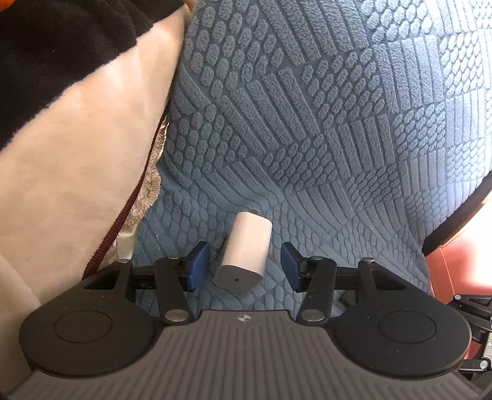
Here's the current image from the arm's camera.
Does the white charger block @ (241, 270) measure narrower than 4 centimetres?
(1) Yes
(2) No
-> 1
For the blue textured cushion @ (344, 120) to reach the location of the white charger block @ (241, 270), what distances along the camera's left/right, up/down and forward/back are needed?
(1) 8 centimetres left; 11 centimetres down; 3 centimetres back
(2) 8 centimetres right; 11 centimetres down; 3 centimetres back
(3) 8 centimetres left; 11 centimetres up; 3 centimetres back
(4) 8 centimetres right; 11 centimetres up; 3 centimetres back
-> 1
